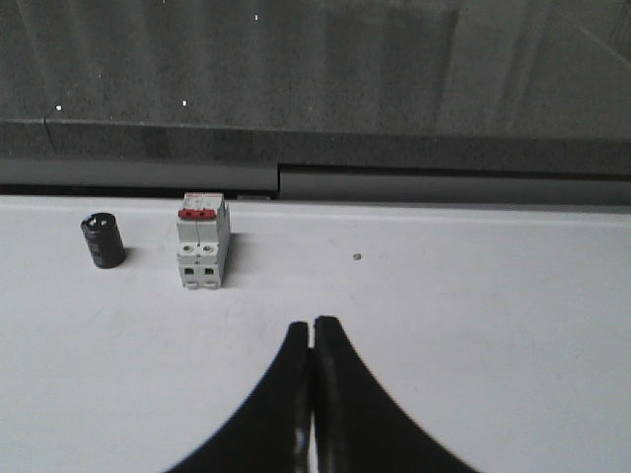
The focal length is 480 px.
Measured horizontally, which is nearer the right border of the photo: the black cylinder at x=100, y=227 or the breaker?
=> the breaker
To avoid crossing, the arm entering from the image's left edge should take which object, the black cylinder at x=100, y=227 or the breaker?
=> the black cylinder
